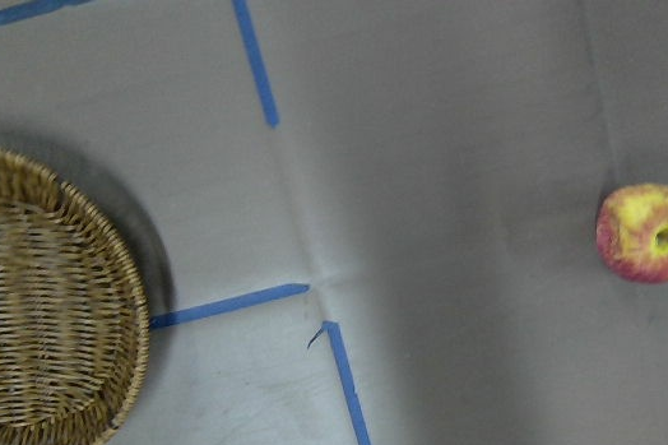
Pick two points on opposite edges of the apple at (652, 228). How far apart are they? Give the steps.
True size ≈ 6.6 cm
Endpoints: (652, 184), (652, 282)
Apparent size = 282 - 184 = 98 px
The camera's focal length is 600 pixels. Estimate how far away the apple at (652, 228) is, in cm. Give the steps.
Depth = focal length * true size / apparent size = 600 * 6.6 / 98 = 40.4 cm
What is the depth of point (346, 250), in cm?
44.9
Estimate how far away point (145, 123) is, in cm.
42.4
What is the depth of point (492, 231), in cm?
44.9
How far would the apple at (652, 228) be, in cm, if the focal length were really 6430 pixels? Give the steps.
Depth = focal length * true size / apparent size = 6430 * 6.6 / 98 = 433.0 cm
